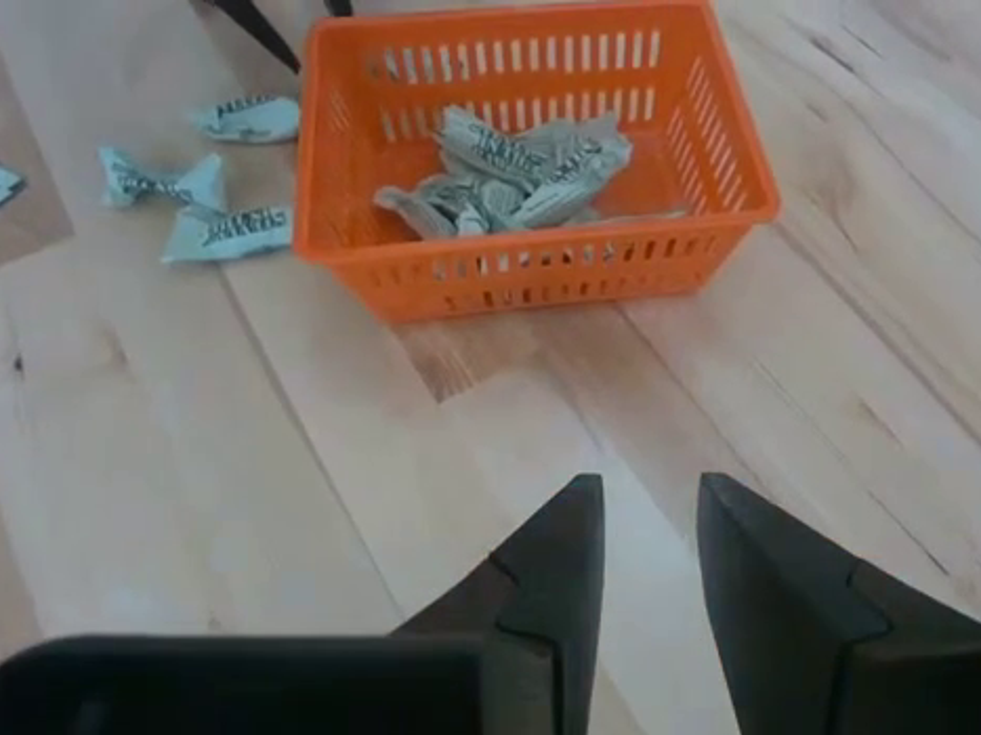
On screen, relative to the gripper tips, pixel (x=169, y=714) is lower.
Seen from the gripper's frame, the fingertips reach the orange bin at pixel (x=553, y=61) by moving 2 cm to the left, 8 cm up and 21 cm forward.
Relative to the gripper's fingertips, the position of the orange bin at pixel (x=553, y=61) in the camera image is higher.
